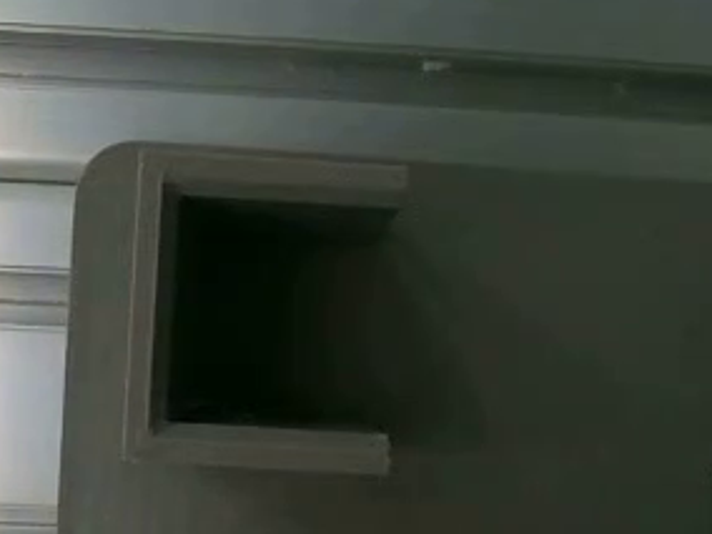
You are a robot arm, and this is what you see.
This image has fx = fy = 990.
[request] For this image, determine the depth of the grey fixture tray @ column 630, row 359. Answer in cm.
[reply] 16 cm
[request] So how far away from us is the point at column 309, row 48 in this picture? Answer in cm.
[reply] 17 cm
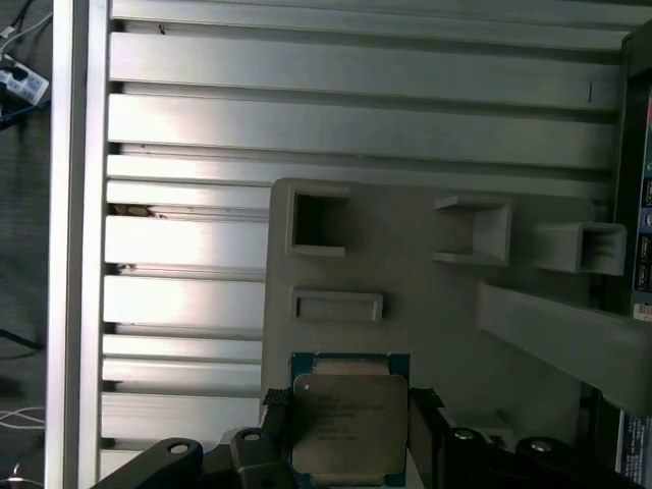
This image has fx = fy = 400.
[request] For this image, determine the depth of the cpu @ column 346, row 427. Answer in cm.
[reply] 14 cm
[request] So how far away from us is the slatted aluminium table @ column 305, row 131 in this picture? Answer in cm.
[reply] 26 cm
